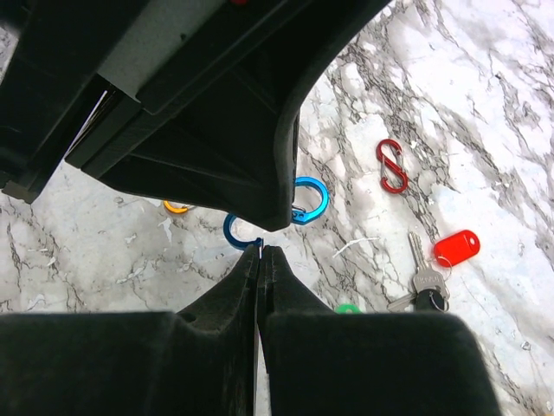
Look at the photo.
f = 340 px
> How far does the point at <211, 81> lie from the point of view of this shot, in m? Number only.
0.061
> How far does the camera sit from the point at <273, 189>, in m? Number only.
0.122
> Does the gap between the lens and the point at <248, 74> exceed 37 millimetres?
Yes.
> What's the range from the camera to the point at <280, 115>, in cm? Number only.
7.7
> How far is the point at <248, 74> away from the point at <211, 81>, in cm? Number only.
1.3
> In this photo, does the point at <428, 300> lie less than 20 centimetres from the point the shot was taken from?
No.
